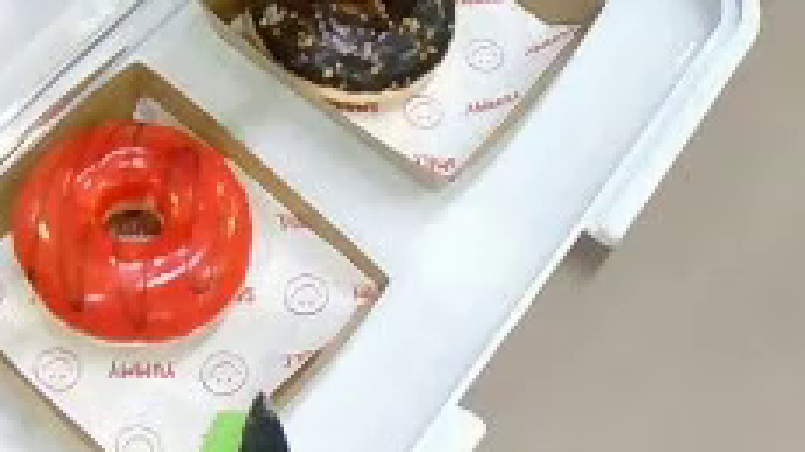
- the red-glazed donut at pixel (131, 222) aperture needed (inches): 3.7
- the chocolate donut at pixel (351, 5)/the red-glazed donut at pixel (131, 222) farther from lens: chocolate donut
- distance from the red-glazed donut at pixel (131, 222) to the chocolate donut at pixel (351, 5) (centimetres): 15.1
